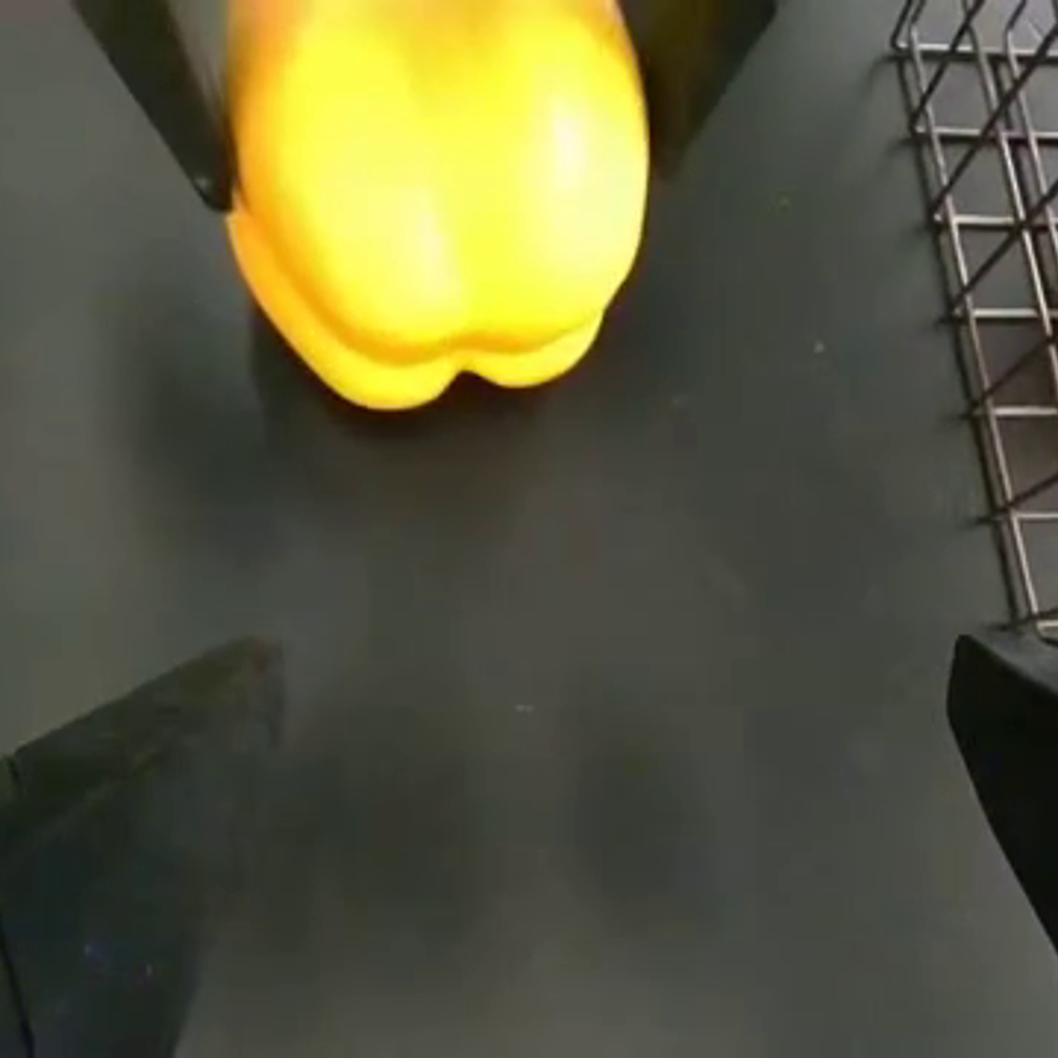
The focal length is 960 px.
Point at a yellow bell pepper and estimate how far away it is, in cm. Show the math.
Position in the image: (433, 116)
Edges: (242, 204), (645, 204)
Apparent size = 645 - 242 = 403 px
Physical size ≈ 6.6 cm
Depth = focal length × physical size / apparent size = 960 × 6.6 / 403 = 15.7 cm
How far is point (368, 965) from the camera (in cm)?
18.0
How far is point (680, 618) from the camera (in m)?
0.206
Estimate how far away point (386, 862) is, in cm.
18.5
